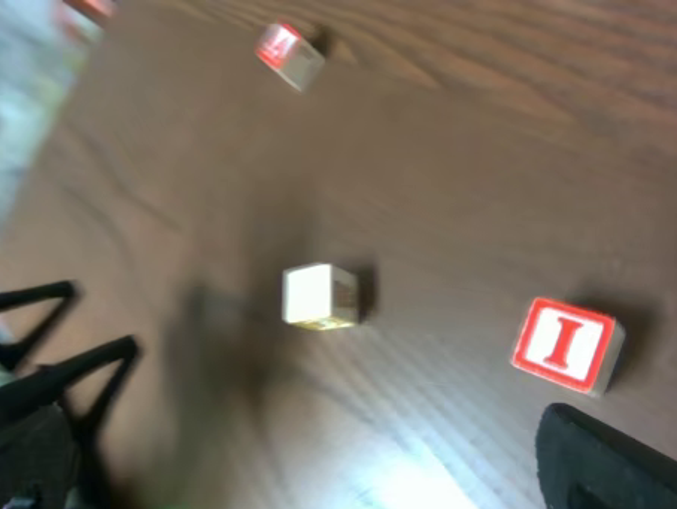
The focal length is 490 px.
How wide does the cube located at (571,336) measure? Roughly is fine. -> To grasp the cube located at (571,336), the gripper must open about 4 centimeters.
